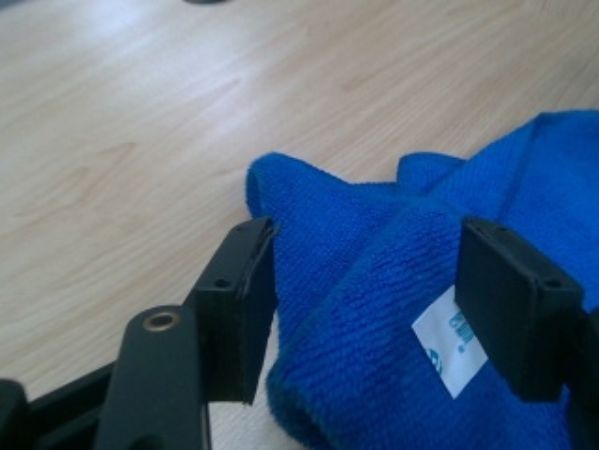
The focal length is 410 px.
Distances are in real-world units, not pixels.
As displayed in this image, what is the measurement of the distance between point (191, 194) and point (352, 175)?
76 millimetres

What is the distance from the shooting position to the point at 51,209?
191mm

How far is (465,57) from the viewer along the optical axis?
0.251 metres

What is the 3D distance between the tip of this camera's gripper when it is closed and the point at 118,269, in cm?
10.8

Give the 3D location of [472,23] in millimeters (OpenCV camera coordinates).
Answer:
(121, -140, 274)

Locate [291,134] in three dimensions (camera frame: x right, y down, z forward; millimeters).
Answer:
(-4, -48, 214)

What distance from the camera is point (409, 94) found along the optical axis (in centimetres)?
23.0

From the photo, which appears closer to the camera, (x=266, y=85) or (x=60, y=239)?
(x=60, y=239)

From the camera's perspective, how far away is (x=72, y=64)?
0.848ft

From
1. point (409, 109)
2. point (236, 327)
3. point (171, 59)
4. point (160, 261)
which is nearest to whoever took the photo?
point (236, 327)

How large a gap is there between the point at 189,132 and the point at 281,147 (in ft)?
0.165

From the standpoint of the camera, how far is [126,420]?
0.164ft

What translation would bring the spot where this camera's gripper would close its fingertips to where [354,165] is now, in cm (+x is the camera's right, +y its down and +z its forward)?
(1.1, -3.7, 8.7)

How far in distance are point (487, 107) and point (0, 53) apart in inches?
11.87

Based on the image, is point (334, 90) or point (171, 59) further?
point (171, 59)

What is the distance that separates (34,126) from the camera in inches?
8.87

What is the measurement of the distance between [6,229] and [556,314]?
209 mm

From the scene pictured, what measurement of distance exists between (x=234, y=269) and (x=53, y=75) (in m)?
0.240

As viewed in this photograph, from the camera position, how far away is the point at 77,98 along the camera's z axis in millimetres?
238

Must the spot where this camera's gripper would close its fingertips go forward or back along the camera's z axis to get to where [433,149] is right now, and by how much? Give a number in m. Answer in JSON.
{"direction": "forward", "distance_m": 0.092}

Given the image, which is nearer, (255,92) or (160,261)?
(160,261)

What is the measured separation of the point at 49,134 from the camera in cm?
22.1

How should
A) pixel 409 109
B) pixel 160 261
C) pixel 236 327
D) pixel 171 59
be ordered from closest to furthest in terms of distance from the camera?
pixel 236 327
pixel 160 261
pixel 409 109
pixel 171 59

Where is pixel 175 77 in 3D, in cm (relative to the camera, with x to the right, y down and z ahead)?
(-7.4, -8.8, 24.7)

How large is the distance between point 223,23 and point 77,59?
96 millimetres

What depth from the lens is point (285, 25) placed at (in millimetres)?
278

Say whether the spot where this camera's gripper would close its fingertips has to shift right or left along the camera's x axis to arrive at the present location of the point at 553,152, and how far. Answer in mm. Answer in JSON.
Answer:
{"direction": "right", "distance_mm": 109}
